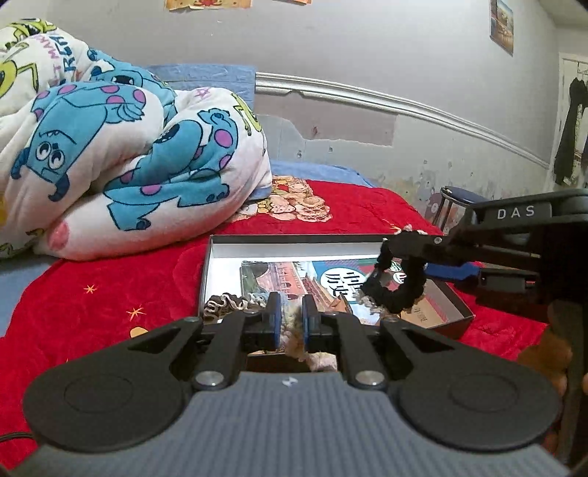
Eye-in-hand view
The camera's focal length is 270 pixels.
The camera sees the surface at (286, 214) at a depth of 23 inches.
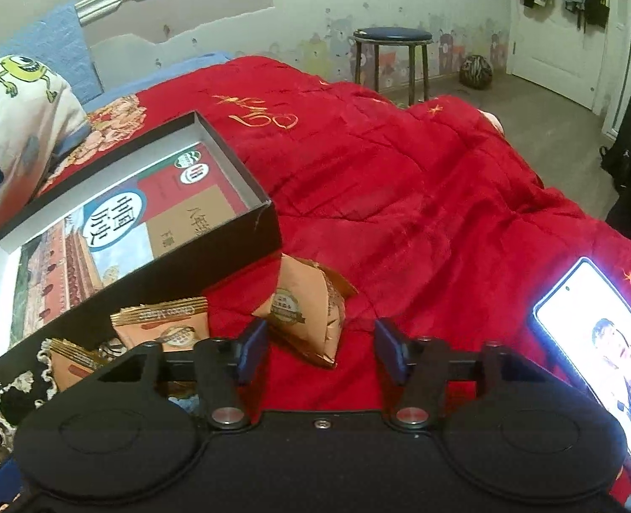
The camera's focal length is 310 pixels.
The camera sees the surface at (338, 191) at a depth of 9 inches.
